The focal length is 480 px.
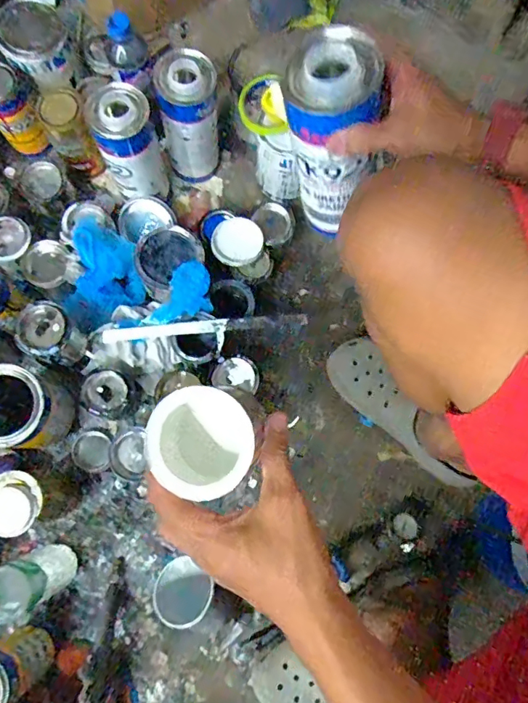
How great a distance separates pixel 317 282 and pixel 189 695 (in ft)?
2.082

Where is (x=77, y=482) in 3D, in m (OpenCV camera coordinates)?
(-0.279, 0.195, 0.721)

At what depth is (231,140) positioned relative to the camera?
83.9 centimetres

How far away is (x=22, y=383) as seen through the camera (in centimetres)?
63.1

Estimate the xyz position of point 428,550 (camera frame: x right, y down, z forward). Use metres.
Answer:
(0.235, 0.284, 0.685)

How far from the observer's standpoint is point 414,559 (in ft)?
2.234

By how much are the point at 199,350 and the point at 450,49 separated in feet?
2.753

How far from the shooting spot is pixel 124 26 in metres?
0.646

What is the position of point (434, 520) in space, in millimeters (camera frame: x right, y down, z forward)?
(250, 247, 702)

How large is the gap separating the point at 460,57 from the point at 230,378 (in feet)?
2.784

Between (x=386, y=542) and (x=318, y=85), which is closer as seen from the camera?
(x=318, y=85)

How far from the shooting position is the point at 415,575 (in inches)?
26.34

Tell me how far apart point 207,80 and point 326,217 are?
0.290m

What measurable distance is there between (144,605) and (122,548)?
86 millimetres

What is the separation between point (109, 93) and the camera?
0.633 m

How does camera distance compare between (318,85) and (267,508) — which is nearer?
(267,508)

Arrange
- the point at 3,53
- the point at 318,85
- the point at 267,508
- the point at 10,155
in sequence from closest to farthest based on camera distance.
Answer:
1. the point at 267,508
2. the point at 318,85
3. the point at 3,53
4. the point at 10,155

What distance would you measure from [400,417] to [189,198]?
491 millimetres

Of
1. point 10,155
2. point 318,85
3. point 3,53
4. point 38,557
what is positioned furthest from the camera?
point 10,155

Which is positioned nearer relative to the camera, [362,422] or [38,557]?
[38,557]

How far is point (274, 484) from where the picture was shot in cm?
33.6

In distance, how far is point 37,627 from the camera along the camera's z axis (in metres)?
0.665

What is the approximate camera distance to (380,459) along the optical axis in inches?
29.61
